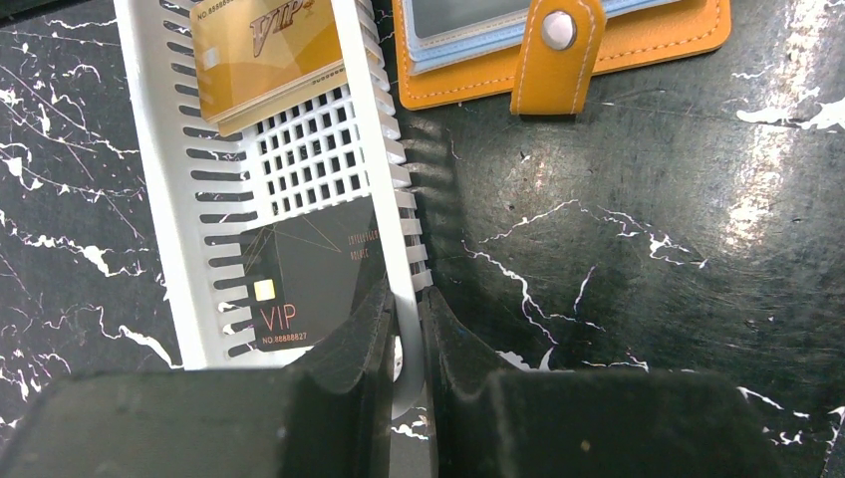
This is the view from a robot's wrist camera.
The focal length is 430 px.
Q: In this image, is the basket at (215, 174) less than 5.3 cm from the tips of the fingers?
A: no
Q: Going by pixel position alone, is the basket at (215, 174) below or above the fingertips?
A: above
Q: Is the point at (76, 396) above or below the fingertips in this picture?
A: below
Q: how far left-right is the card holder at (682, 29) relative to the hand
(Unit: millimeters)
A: 80 mm right
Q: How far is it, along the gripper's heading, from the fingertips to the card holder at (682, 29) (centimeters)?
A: 4.5 cm
